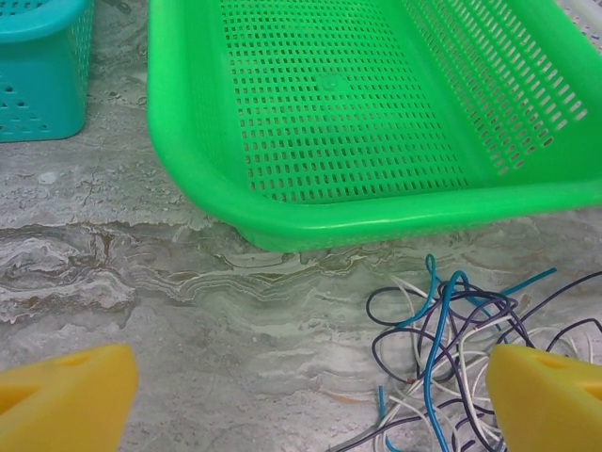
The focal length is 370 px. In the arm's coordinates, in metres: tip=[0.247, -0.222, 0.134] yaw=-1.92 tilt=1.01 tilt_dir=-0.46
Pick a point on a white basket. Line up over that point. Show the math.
White basket: pixel (588, 21)
Where the gripper would land: (271, 411)
Offset right in the image ≈ 0.193 m
Offset up in the image ≈ 0.228 m
Image right, in the arm's axes = (cos(yaw), sin(yaw)) = (cos(-1.92), sin(-1.92)) = (-0.342, -0.940)
Image up, in the arm's axes = (-sin(yaw), cos(yaw)) = (0.940, -0.342)
Move = offset right · image right + offset up · image up = 0.193 · (-0.342, -0.940) + 0.228 · (0.940, -0.342) = (0.148, -0.259) m
Target = tip + move = (0.247, -0.222) + (0.148, -0.259) = (0.395, -0.481) m
Length of the move = √(0.148² + (-0.259)²) = 0.298 m
Already lined up (within 0.02 m)? 0.298 ≥ 0.02, so no
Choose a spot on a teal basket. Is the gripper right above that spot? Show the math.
Teal basket: pixel (44, 33)
Where the gripper would land: (271, 411)
Offset right in the image ≈ -0.115 m
Offset up in the image ≈ 0.137 m
Image right, in the arm's axes = (cos(yaw), sin(yaw)) = (cos(-1.92), sin(-1.92)) = (-0.342, -0.940)
Image up, in the arm's axes = (-sin(yaw), cos(yaw)) = (0.940, -0.342)
Move = offset right · image right + offset up · image up = -0.115 · (-0.342, -0.940) + 0.137 · (0.940, -0.342) = (0.168, 0.061) m
Target = tip + move = (0.247, -0.222) + (0.168, 0.061) = (0.415, -0.161) m
Length of the move = √(0.168² + 0.061²) = 0.179 m
Lined up (within 0.02 m)? 0.179 ≥ 0.02, so no
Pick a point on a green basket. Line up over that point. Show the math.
Green basket: pixel (321, 122)
Where the gripper would land: (271, 411)
Offset right in the image ≈ 0.029 m
Offset up in the image ≈ 0.204 m
Image right, in the arm's axes = (cos(yaw), sin(yaw)) = (cos(-1.92), sin(-1.92)) = (-0.342, -0.940)
Image up, in the arm's axes = (-sin(yaw), cos(yaw)) = (0.940, -0.342)
Move = offset right · image right + offset up · image up = 0.029 · (-0.342, -0.940) + 0.204 · (0.940, -0.342) = (0.182, -0.097) m
Target = tip + move = (0.247, -0.222) + (0.182, -0.097) = (0.429, -0.319) m
Length of the move = √(0.182² + (-0.097)²) = 0.206 m
Already lined up (within 0.02 m)? 0.206 ≥ 0.02, so no
